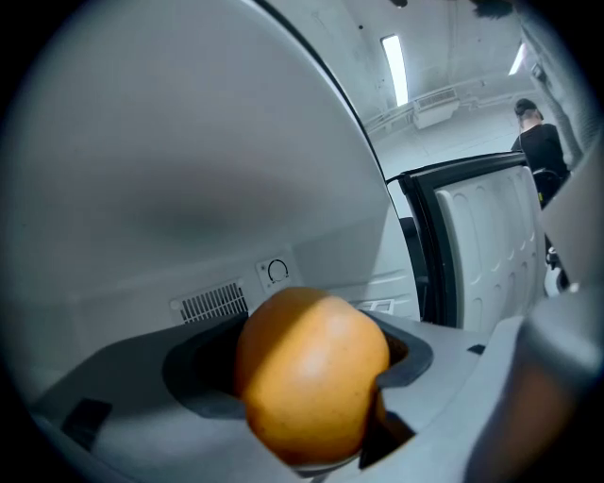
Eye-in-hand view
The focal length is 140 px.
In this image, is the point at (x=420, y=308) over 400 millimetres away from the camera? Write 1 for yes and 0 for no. 0
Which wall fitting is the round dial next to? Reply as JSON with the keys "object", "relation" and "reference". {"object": "round dial", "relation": "next to", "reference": "slatted vent"}
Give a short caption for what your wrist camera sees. Orange fruit held in a gripper inside a white compartment
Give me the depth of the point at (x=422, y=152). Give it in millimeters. 2228 millimetres
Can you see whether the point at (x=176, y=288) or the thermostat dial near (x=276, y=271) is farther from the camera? The thermostat dial near (x=276, y=271)
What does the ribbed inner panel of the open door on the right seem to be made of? It seems to be made of molded white plastic.
